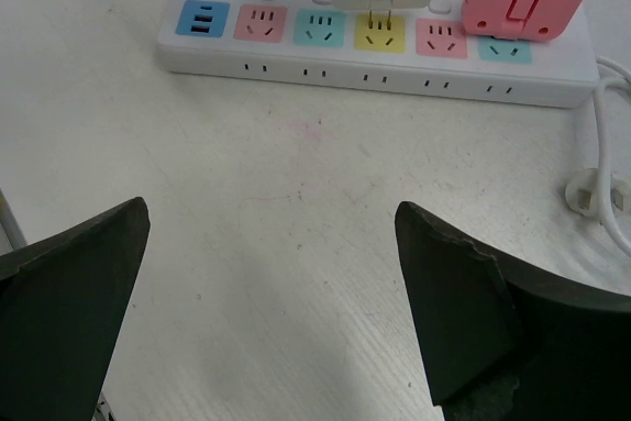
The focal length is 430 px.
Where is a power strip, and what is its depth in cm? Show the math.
Location: (237, 25)
Endpoints: (164, 18), (595, 58)
Apparent size = sqrt((595 - 164)**2 + (58 - 18)**2) = 433 px
True size ~ 29.7 cm
Depth = focal length * true size / apparent size = 430 * 29.7 / 433 = 29.5 cm
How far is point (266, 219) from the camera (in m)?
0.272
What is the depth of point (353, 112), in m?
0.305
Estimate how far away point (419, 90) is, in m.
0.303
